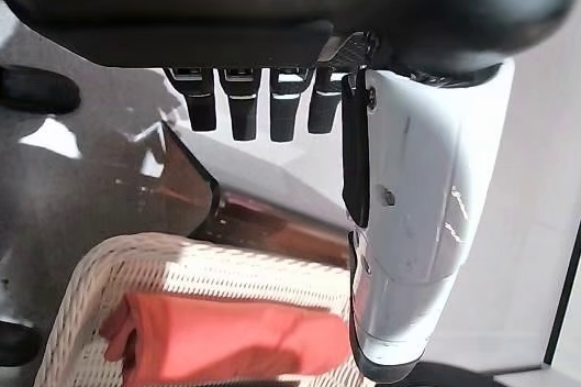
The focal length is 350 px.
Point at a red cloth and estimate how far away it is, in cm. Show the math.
Pixel: (171, 339)
Opposite edges: (222, 301), (227, 378)
Apparent size = √((227 − 222)² + (378 − 301)²) = 77 px
Real size ≈ 6.2 cm
Depth = focal length × real size ÷ apparent size = 350 × 6.2 ÷ 77 = 28.2 cm
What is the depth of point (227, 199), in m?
0.33
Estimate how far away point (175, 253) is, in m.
0.27
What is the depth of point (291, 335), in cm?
32.9
